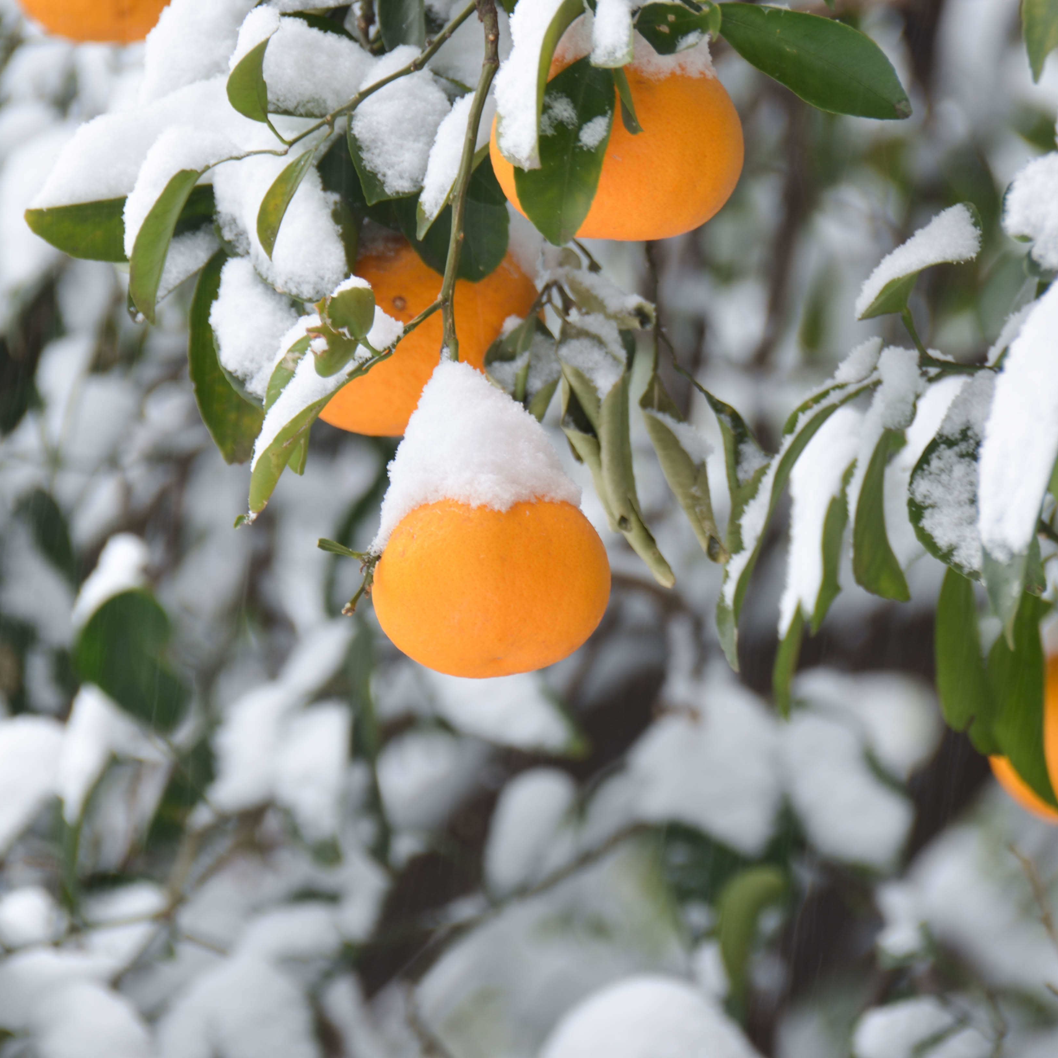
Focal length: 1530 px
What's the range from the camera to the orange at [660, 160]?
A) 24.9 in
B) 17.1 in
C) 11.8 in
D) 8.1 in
B
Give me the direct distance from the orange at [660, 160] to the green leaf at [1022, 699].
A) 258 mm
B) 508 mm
A
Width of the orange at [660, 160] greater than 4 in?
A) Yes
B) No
B
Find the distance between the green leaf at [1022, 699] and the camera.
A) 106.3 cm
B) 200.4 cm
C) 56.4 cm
C
